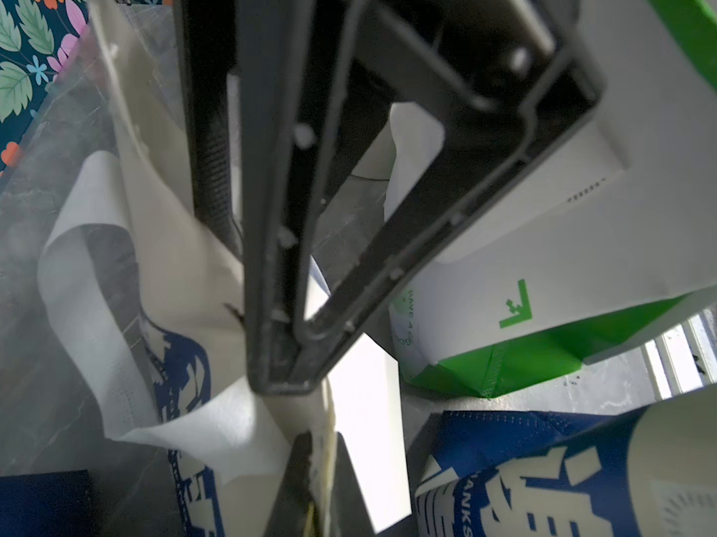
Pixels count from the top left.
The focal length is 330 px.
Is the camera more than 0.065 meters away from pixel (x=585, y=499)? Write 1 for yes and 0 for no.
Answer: 1
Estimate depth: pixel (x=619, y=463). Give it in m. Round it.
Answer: 0.13
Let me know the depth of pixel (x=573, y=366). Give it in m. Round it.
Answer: 0.24
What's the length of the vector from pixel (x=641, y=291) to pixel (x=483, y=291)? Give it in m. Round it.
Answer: 0.07
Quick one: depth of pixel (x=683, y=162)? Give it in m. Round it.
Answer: 0.11
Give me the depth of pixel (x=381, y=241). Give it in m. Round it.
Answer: 0.07
